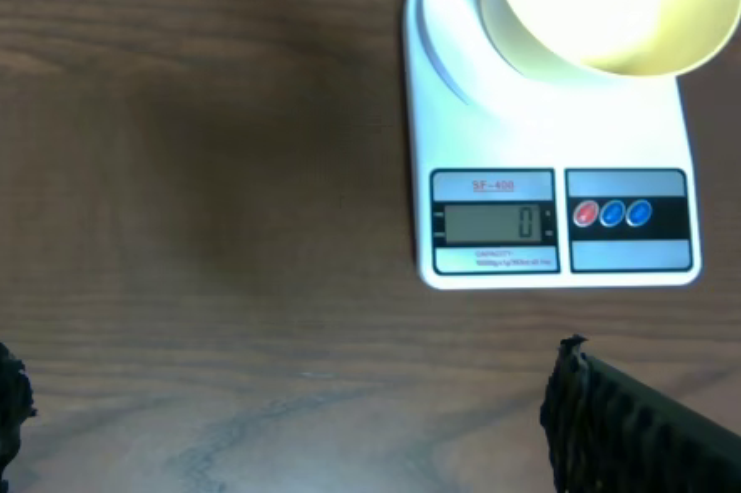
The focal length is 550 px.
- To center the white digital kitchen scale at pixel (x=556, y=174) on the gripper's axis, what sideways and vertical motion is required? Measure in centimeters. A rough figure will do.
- The in-plane displacement from the gripper axis to the white digital kitchen scale at pixel (x=556, y=174) amounts to 14 centimeters right and 5 centimeters down.
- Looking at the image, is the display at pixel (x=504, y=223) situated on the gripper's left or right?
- Hmm, right.
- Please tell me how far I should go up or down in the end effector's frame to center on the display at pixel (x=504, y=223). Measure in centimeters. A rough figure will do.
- For the arm to point straight at the display at pixel (x=504, y=223), its up/down shift in the end effector's frame is 7 centimeters down.
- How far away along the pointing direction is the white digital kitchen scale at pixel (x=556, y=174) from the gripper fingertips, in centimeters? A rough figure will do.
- 19 centimeters from the fingertips.
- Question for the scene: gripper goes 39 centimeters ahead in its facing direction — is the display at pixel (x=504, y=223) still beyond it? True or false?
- False
